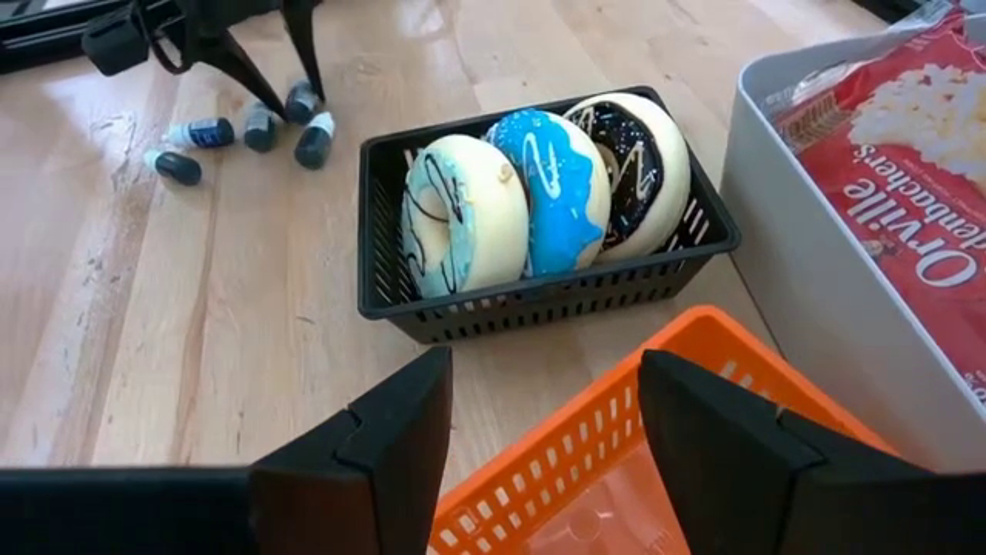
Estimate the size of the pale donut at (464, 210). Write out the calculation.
True span: about 6.5 cm
Opposite edges: (447, 136), (476, 287)
Span in pixels = sqrt((476 - 447)^2 + (287 - 136)^2) = 154 px
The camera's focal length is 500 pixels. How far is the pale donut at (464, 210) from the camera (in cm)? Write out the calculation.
Distance = focal length * true span / span in pixels = 500 * 6.5 / 154 = 21.1 cm
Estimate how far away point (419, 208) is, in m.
0.23
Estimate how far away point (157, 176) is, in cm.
34.1
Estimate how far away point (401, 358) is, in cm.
23.5
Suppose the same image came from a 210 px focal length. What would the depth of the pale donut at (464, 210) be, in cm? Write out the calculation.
Distance = focal length * true span / span in pixels = 210 * 6.5 / 154 = 8.9 cm
